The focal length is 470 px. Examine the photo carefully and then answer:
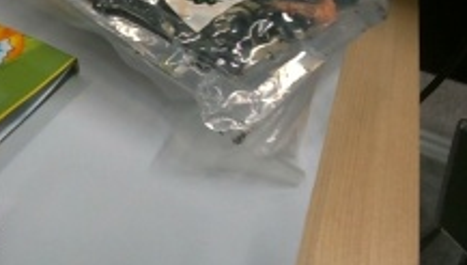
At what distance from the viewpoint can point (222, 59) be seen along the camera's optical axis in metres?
0.209

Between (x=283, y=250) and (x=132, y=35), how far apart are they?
0.370 ft

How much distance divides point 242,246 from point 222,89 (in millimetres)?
66

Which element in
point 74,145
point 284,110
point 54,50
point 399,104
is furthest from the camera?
point 399,104

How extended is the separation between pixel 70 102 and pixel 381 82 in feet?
0.615

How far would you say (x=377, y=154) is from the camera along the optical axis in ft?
0.801

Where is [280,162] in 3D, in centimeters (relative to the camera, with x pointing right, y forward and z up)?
(2.0, 20.9, -1.3)

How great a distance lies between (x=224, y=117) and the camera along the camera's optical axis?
19.8 centimetres

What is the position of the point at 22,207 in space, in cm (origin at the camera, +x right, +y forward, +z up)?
(-7.7, 16.2, -2.8)

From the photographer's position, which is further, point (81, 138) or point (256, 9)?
point (256, 9)

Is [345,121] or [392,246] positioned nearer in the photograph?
[392,246]

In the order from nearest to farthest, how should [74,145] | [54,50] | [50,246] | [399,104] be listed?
[50,246] < [74,145] < [54,50] < [399,104]

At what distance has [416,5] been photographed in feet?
1.329

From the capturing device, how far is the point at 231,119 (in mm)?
198

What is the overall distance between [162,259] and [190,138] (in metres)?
0.063

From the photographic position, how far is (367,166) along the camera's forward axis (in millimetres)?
235

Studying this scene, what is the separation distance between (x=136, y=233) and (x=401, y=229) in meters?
0.114

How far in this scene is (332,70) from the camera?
0.278 meters

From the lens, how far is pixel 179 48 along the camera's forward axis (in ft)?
0.679

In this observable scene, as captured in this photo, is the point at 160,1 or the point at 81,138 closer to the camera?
the point at 81,138

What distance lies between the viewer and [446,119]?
4.554 feet

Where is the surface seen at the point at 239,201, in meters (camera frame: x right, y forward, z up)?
(0.002, 0.187, -0.027)

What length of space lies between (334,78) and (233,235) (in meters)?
0.133
